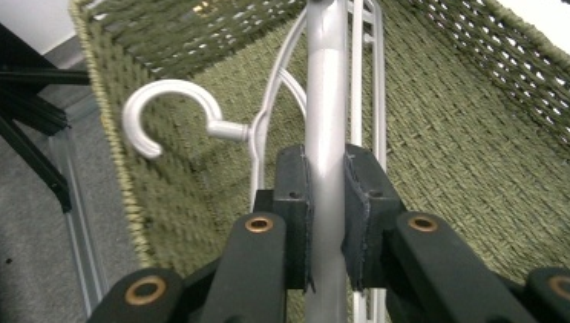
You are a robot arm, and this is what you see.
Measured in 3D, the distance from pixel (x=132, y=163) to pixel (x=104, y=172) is 103.4 centimeters.
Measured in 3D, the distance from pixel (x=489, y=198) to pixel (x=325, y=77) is 19.2 centimeters.
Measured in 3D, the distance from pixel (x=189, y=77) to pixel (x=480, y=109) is 26.7 centimeters.
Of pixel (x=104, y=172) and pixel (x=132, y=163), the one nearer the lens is pixel (x=132, y=163).
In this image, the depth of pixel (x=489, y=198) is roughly 23.4 centimeters.
